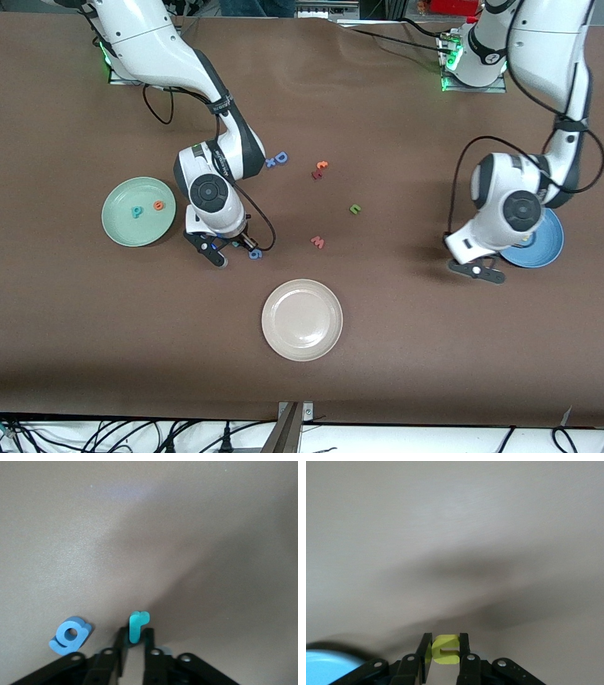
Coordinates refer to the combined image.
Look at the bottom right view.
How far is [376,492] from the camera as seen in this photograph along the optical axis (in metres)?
0.17

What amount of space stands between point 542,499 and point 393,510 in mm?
143

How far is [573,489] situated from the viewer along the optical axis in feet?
0.55

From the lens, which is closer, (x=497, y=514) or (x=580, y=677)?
(x=497, y=514)

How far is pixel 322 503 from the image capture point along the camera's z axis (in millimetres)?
177

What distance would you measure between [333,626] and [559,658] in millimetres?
254

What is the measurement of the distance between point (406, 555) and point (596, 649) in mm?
225

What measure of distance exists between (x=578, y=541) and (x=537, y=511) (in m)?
0.05

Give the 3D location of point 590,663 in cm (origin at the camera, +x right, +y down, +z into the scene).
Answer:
(14.7, 9.7, 19.7)

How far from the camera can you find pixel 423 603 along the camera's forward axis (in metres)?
0.19

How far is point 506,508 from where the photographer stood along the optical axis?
172mm

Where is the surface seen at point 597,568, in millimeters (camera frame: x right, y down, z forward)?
(141, -7, 179)

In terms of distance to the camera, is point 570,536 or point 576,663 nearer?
point 570,536

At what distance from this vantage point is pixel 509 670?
0.10 m

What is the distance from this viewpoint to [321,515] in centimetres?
17.9

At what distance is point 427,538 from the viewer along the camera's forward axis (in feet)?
0.59
